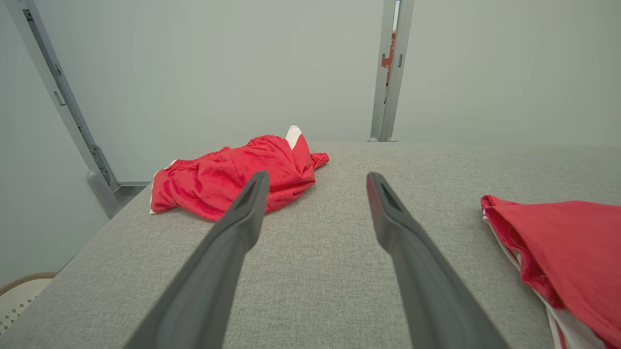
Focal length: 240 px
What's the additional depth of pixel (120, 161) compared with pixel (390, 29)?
Close to 21.4 centimetres.
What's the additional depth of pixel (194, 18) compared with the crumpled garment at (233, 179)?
Close to 32.5 centimetres.
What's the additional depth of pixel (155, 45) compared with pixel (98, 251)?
Close to 40.6 centimetres.
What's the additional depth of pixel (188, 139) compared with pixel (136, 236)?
Close to 54.1 centimetres.
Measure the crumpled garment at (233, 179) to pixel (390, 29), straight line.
Just about 61.2 centimetres.
